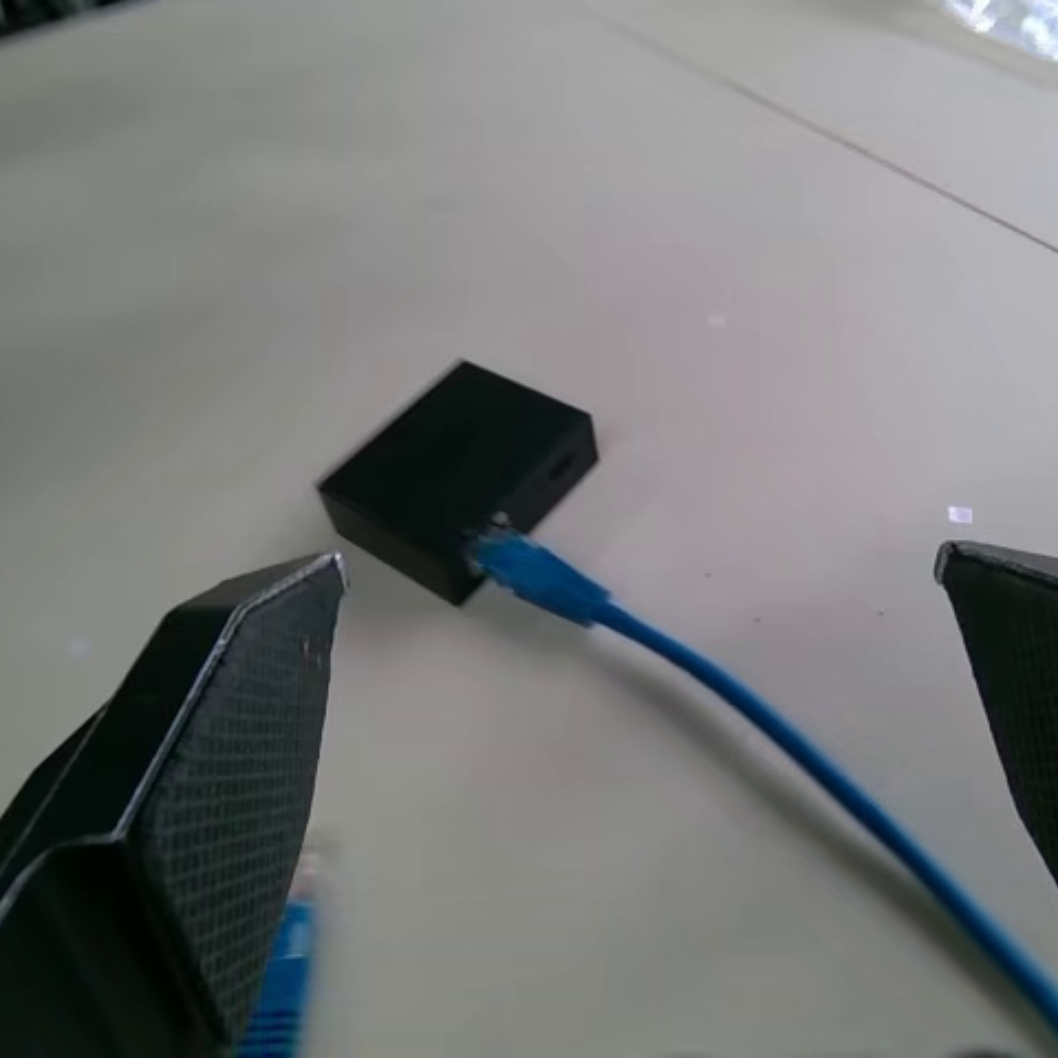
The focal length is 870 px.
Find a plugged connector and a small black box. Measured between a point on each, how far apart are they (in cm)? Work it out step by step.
Plugged connector: pixel (508, 556), depth: about 19.2 cm
Small black box: pixel (483, 446), depth: about 21.1 cm
Offset in the image plane: about 2.7 cm
Depth offset = 21.1 - 19.2 = 1.9 cm
Total distance = sqrt(offset in the image plane^2 + depth offset^2) = sqrt(2.7^2 + 1.9^2) = 3.3 cm
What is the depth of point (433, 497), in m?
0.203
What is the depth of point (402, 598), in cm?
20.7
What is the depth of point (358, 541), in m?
0.215
